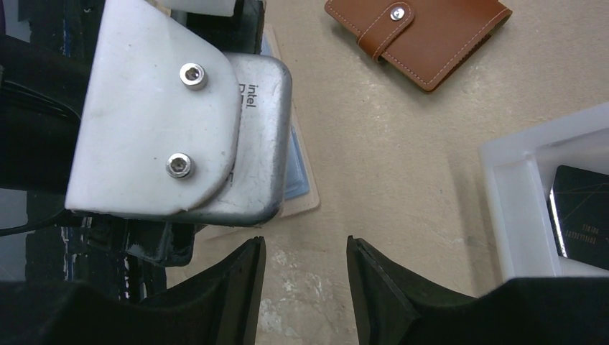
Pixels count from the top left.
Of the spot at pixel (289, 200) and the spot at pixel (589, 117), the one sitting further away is the spot at pixel (289, 200).
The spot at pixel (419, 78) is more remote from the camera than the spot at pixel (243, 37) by 13 cm.
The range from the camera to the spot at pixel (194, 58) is 7 cm.
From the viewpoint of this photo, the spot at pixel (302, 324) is 22 cm away.
